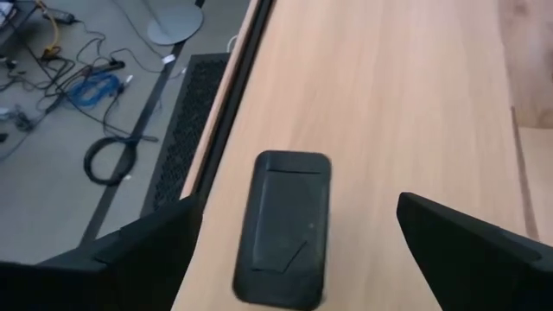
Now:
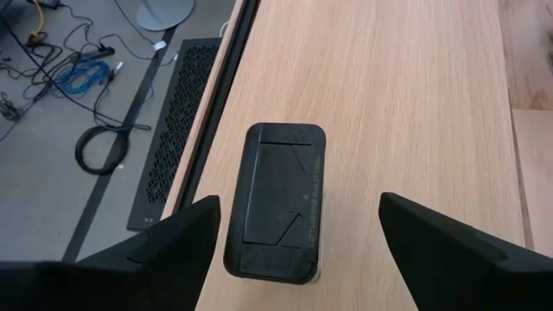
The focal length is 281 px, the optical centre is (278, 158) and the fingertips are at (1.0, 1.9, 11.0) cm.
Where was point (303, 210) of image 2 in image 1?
[310, 238]
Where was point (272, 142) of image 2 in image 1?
[280, 170]
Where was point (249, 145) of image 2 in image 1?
[257, 173]
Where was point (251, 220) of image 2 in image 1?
[259, 247]
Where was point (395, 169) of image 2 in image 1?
[400, 186]
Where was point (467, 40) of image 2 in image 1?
[469, 62]
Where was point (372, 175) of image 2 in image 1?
[378, 191]
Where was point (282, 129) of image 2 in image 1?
[289, 157]
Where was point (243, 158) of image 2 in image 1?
[251, 186]
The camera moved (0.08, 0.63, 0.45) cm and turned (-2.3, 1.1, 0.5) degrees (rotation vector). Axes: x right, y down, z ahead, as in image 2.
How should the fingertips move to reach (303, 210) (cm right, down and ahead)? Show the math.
Match in image 1: (310, 238)
Lens distortion: small
With the camera's turn undone = (310, 238) rotated by (2.3, -1.1, -0.5) degrees = (305, 226)
Parallax in y = 226 − 210 = 16 px
Pixels from centre = 226 − 158 = 68 px
Depth = (focal length × move down − pixels from centre × move ahead) ÷ parallax = (281 × 0.63 − 68 × 0.45) ÷ 16 = (177.03 − 30.6) ÷ 16 = 146.43 ÷ 16 = 9.2 cm
Right of the camera = (x − centre x) × depth ÷ focal length = (303 − 278) × 9.2 ÷ 281 = 0.8 cm
Down from the camera = (y − centre y) × depth ÷ focal length = (210 − 158) × 9.2 ÷ 281 = 1.7 cm
Offset = (right, down, depth) − fingertips = (0.8, 1.7, 9.2) − (1.0, 1.9, 11.0) = (-0.2, -0.2, -1.8) cm
Would closing now pinch that exact spot? yes
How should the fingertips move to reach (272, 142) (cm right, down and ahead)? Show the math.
Match in image 1: (280, 170)
Lens distortion: small
With the camera's turn undone = (280, 170) rotated by (2.3, -1.1, -0.5) degrees = (275, 159)
Parallax in y = 159 − 142 = 17 px
Pixels from centre = 159 − 158 = 1 px
Depth = (focal length × move down − pixels from centre × move ahead) ÷ parallax = (281 × 0.63 − 1 × 0.45) ÷ 17 = (177.03 − 0.45) ÷ 17 = 176.58 ÷ 17 = 10.4 cm
Right of the camera = (x − centre x) × depth ÷ focal length = (272 − 278) × 10.4 ÷ 281 = -0.2 cm
Down from the camera = (y − centre y) × depth ÷ focal length = (142 − 158) × 10.4 ÷ 281 = -0.6 cm
Offset = (right, down, depth) − fingertips = (-0.2, -0.6, 10.4) − (1.0, 1.9, 11.0) = (-1.2, -2.5, -0.6) cm
Would closing now pinch that exact spot? no
